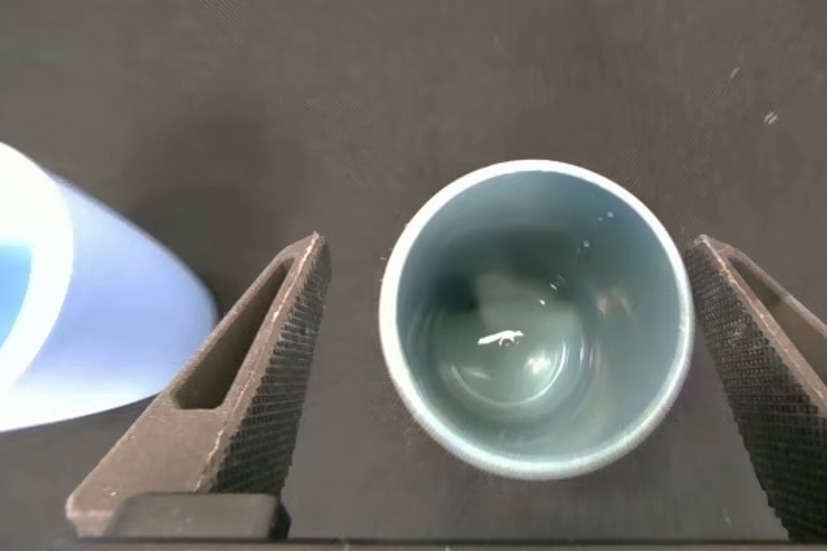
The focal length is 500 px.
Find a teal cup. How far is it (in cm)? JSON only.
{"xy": [537, 315], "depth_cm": 19.0}
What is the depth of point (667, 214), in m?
0.220
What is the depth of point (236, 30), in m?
0.254
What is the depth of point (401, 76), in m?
0.244
